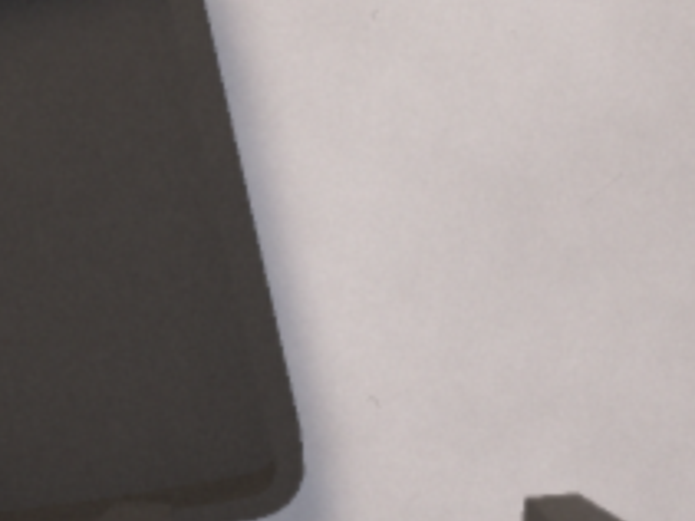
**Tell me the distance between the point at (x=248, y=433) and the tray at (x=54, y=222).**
They're about 6.0 cm apart.

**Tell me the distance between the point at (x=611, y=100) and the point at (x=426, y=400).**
They're about 7.5 cm apart.

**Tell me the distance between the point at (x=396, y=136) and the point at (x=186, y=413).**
They're about 7.2 cm apart.

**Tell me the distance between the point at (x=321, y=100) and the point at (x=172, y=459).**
They're about 8.2 cm apart.

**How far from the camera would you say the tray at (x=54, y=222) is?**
Close to 15.6 cm.

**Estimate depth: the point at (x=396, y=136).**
Its depth is about 16.2 cm.

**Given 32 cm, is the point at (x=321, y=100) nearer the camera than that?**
Yes.

